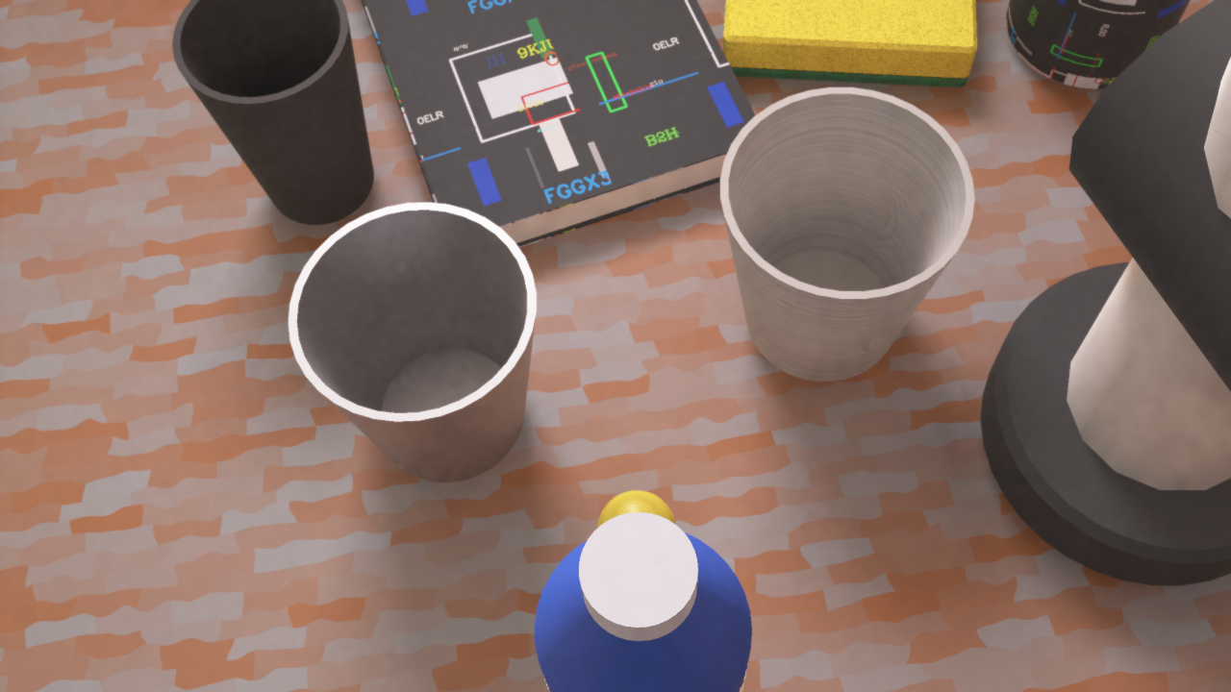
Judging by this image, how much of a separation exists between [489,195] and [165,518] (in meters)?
0.189

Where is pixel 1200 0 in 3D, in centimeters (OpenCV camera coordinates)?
(27.9, -16.5, 64.7)

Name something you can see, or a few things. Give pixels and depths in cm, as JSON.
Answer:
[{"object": "cup", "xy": [420, 335], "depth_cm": 56.2}]

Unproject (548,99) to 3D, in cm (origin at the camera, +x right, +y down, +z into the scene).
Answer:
(-3.0, -11.1, 60.9)

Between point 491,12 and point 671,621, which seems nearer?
point 671,621

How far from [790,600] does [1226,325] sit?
0.206 metres

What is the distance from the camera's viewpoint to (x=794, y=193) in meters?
0.555

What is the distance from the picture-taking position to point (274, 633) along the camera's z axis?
52.5 cm

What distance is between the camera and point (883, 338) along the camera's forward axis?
526 millimetres

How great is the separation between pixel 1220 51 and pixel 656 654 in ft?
0.739

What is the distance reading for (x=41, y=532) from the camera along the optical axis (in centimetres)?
54.7

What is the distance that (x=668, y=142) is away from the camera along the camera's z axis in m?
0.595

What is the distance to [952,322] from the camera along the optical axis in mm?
574

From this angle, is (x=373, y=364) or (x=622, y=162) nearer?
(x=373, y=364)

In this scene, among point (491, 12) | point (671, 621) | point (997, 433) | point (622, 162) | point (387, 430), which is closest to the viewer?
point (671, 621)

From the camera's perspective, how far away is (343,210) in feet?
1.984

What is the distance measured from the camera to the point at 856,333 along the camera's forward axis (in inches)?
19.96

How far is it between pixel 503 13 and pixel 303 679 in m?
0.311
